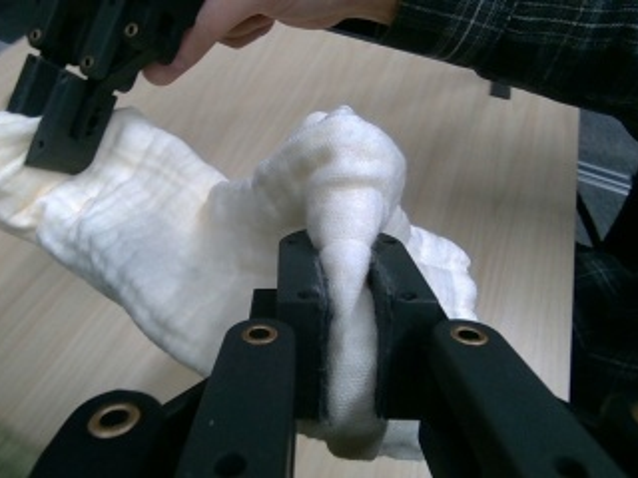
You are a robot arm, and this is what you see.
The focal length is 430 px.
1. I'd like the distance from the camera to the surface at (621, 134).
about 55.7 in
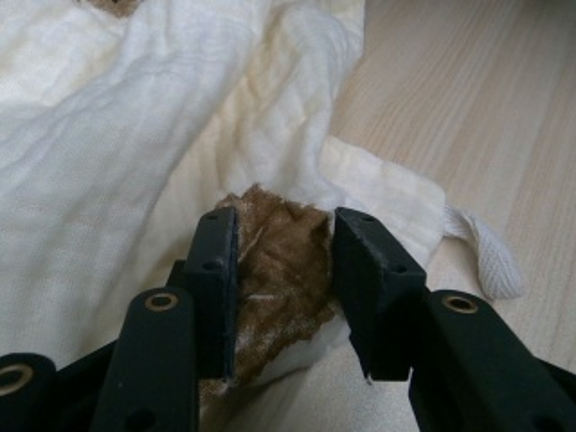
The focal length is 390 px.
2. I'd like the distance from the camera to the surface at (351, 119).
about 5.9 in
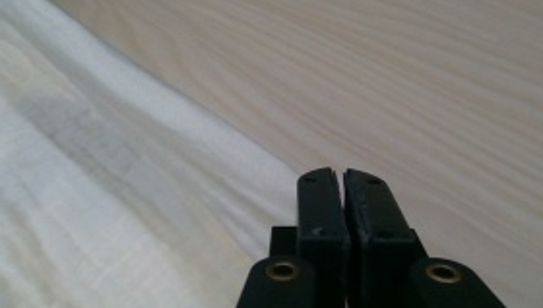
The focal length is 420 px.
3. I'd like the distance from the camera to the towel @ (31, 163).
about 7.8 in
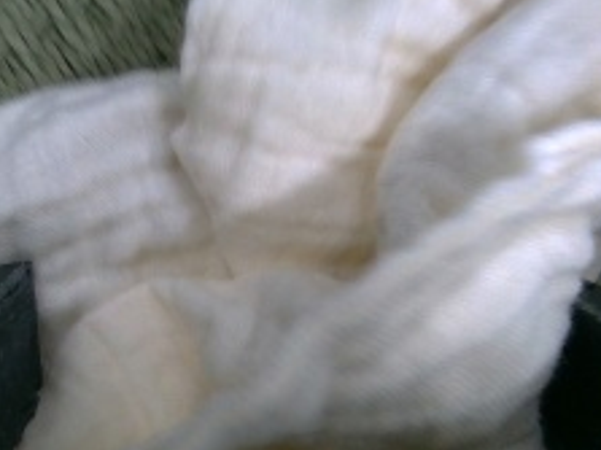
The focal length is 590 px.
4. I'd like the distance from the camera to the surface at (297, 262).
about 3.8 in
